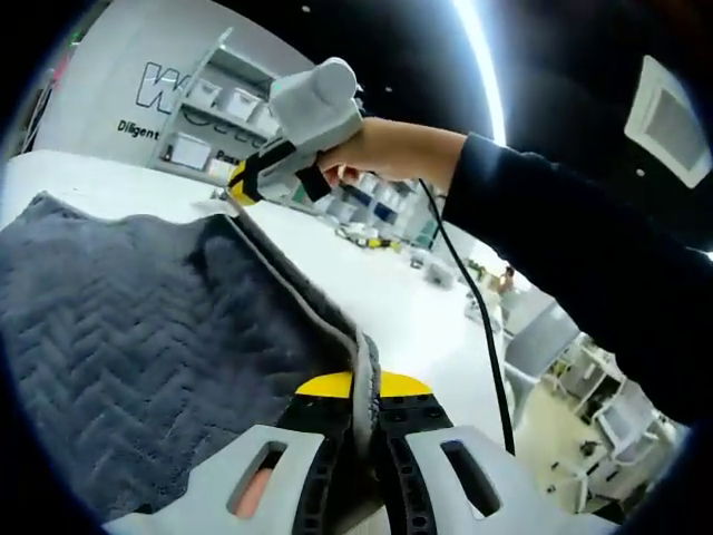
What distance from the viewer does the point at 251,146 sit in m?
2.323

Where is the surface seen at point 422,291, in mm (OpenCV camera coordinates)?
(178, 69, 660)

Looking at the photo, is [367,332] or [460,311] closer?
[367,332]

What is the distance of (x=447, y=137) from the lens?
7.15 inches

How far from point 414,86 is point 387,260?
114.85 inches

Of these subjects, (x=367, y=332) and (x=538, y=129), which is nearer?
(x=367, y=332)

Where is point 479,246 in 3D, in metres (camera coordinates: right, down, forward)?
(2.947, -0.507, 5.330)

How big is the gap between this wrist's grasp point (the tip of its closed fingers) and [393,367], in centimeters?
10.9

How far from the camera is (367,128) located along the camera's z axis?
0.187m

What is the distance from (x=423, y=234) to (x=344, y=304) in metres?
1.762

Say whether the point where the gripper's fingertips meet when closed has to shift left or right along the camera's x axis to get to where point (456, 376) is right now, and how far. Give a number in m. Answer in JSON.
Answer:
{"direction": "right", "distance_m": 0.117}

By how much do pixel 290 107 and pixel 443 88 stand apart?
10.630 feet

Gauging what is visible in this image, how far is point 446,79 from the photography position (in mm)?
2078

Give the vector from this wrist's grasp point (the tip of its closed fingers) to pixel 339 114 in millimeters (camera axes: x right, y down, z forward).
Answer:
(-14, -172, 36)

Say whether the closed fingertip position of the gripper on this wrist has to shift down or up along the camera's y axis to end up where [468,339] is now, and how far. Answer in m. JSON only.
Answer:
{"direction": "down", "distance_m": 0.088}

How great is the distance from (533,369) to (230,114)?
2498mm

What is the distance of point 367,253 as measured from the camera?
87.0 cm

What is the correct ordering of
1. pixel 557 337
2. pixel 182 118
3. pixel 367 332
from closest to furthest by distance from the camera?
pixel 367 332 → pixel 557 337 → pixel 182 118

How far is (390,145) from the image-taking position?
193 millimetres

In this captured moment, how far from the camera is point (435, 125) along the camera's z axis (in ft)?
10.696

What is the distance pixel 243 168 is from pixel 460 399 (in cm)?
34.4

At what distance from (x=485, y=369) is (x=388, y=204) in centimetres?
386.6

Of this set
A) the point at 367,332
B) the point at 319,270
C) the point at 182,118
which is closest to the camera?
the point at 367,332

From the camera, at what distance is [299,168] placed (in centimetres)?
20.2

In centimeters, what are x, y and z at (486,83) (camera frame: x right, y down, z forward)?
(119.8, -175.3, 149.5)

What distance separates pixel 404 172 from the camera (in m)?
0.216

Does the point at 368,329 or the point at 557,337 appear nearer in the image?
the point at 368,329
